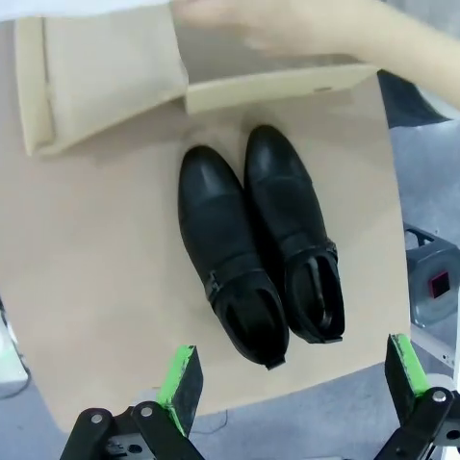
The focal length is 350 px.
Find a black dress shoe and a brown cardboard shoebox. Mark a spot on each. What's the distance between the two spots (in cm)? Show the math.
Black dress shoe: at (215, 226), depth ≈ 38.1 cm
Brown cardboard shoebox: at (90, 72), depth ≈ 37.7 cm
Gap in the image plane ≈ 26.4 cm
Depth gap = 38.1 - 37.7 = 0.4 cm
Distance = √(gap in the image plane² + depth gap²) = √(26.4² + 0.4²) = 26.4 cm
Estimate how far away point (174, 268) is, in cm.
43.7
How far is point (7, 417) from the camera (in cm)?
131.6
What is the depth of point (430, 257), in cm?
106.3
